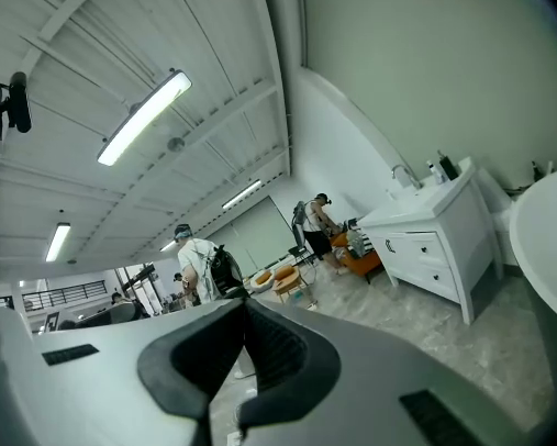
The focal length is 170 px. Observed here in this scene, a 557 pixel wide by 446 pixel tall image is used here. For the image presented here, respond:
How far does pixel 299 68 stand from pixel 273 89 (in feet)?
1.435

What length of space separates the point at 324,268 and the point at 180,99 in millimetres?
3839

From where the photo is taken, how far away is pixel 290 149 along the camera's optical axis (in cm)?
396.6

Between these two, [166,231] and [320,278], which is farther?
[166,231]

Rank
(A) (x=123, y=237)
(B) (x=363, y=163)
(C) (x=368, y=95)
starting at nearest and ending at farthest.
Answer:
(C) (x=368, y=95)
(B) (x=363, y=163)
(A) (x=123, y=237)

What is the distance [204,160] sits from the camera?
263.0cm

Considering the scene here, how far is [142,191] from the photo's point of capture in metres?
1.916

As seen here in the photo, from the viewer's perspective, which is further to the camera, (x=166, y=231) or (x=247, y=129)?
(x=166, y=231)

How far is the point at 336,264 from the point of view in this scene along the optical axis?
9.086ft

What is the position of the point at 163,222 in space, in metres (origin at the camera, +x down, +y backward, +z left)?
(0.003, -3.570, 2.897)

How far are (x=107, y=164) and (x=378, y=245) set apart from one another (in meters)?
2.778

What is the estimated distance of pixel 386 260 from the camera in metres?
1.507

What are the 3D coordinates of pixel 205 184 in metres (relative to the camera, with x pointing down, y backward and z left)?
(-0.863, -3.347, 1.575)

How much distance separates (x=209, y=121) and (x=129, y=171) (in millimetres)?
1335

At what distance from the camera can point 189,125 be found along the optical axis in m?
1.779

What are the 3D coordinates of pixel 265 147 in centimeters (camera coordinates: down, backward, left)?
(-166.0, -346.1, 25.6)

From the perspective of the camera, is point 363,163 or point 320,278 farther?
point 320,278

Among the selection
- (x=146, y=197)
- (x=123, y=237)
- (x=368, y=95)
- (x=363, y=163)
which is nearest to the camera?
(x=368, y=95)

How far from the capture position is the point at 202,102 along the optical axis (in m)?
1.598

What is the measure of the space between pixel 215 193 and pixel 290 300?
2.875 metres

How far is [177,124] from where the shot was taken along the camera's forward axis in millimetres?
1634

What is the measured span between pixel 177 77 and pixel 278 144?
2926mm

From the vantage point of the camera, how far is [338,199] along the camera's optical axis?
3215mm
